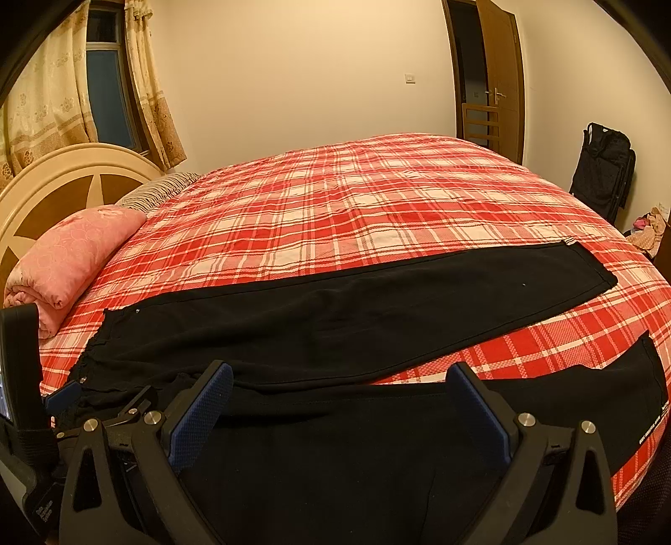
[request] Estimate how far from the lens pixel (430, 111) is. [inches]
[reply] 74.1 in
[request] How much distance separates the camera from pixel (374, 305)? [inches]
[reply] 12.0 in
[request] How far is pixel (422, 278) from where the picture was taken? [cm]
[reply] 32.6 cm
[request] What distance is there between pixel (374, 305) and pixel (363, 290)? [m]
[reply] 0.030 m
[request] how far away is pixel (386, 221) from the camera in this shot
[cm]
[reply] 46.9 cm
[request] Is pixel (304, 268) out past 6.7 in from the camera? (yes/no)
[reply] yes
